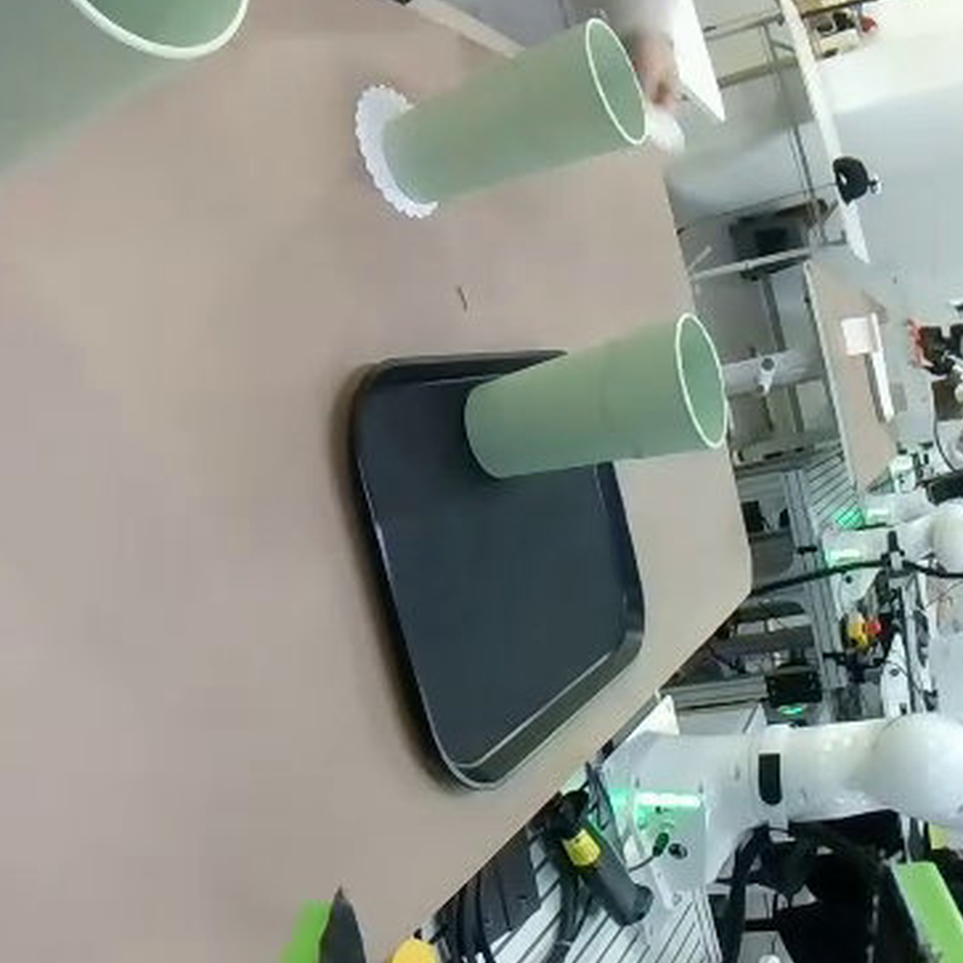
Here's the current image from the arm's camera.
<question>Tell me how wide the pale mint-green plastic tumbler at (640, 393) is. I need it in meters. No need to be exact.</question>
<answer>Approx. 0.07m</answer>
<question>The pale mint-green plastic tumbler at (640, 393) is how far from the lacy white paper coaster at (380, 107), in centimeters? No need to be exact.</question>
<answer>Approx. 27cm</answer>
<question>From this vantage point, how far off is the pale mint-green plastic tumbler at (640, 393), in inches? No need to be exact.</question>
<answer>Approx. 22in</answer>
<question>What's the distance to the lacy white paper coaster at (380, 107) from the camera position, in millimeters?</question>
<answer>Approx. 581mm</answer>
